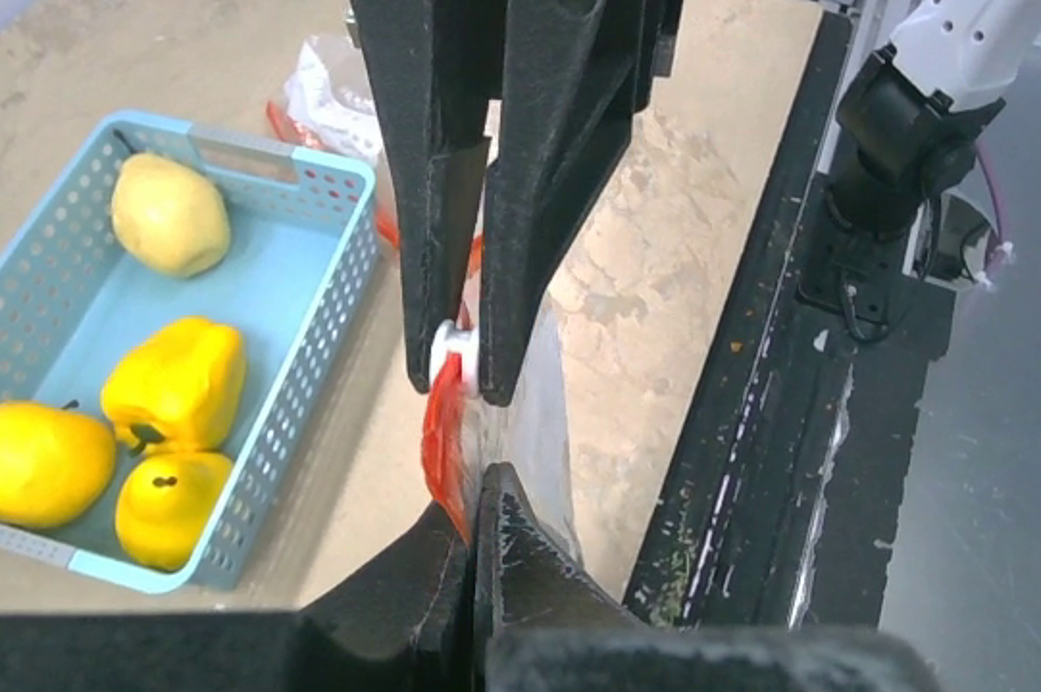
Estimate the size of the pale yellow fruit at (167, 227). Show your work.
True span ≈ 7.6 cm
Edges: (154, 269), (188, 167)
Apparent span = √((188 − 154)² + (269 − 167)²) = 108 px
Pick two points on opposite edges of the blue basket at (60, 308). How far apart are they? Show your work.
True span ≈ 29.4 cm
Edges: (41, 558), (222, 131)
Apparent span = √((222 − 41)² + (558 − 131)²) = 464 px
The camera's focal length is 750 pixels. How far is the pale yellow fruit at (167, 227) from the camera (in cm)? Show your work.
Distance from the camera = focal length × true span / apparent span = 750 × 7.6 / 108 = 52.8 cm
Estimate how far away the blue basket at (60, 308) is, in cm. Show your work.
Distance from the camera = focal length × true span / apparent span = 750 × 29.4 / 464 = 47.5 cm
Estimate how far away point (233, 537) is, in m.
0.43
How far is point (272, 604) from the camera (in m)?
0.45
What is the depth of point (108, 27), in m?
0.69
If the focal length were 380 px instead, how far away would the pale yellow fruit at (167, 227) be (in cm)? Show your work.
Distance from the camera = focal length × true span / apparent span = 380 × 7.6 / 108 = 26.7 cm
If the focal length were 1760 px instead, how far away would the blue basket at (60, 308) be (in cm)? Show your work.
Distance from the camera = focal length × true span / apparent span = 1760 × 29.4 / 464 = 111.5 cm
